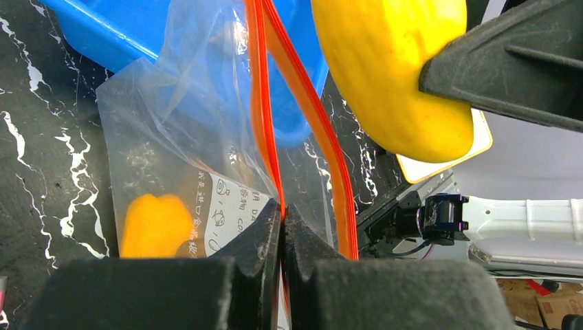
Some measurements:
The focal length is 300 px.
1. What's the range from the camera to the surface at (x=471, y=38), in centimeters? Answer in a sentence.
Along the camera's viewing axis, the surface at (x=471, y=38) is 11.0 centimeters out.
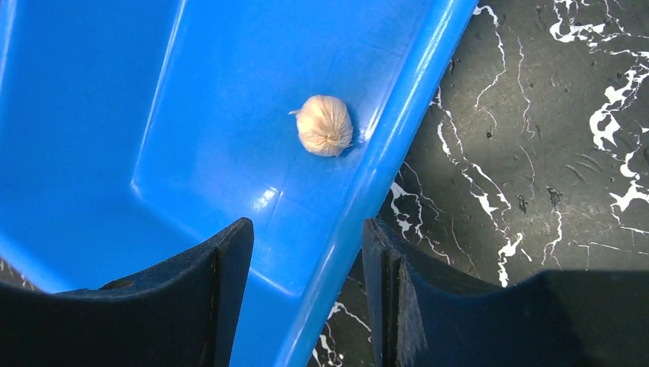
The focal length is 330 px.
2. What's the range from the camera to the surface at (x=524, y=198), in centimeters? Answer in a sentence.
Along the camera's viewing axis, the surface at (x=524, y=198) is 24.6 centimeters out.
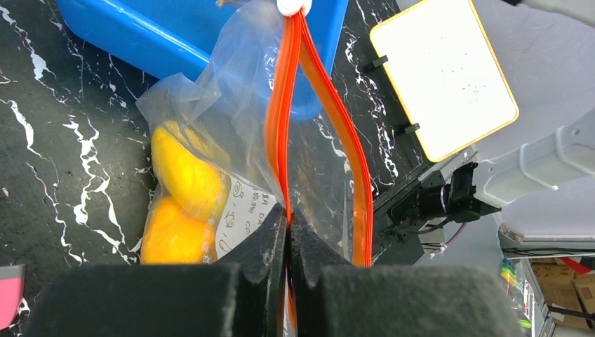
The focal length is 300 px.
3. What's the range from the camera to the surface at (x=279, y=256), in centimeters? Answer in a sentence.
Along the camera's viewing axis, the surface at (x=279, y=256) is 8.4 centimeters out.
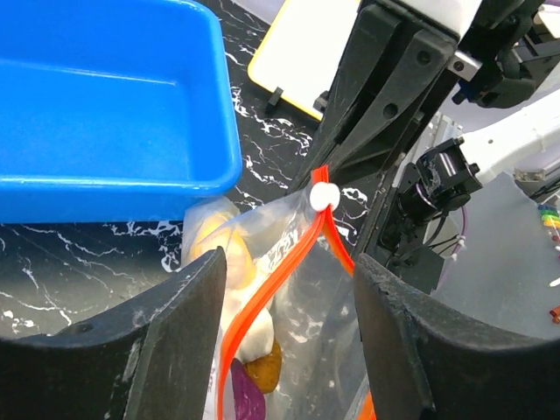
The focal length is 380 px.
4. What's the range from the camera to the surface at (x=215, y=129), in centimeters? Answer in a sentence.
Along the camera's viewing axis, the surface at (x=215, y=129) is 45.4 centimeters out.
